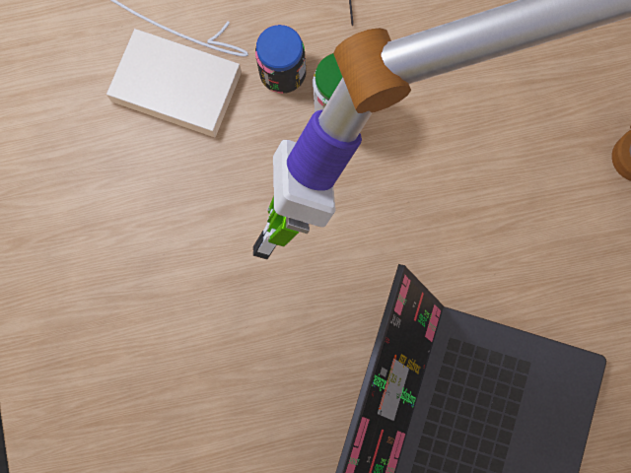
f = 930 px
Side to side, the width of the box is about eleven centimetres.
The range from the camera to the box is one hundred twenty-nine centimetres.
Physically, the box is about sixteen centimetres in length.
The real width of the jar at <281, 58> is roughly seven centimetres.
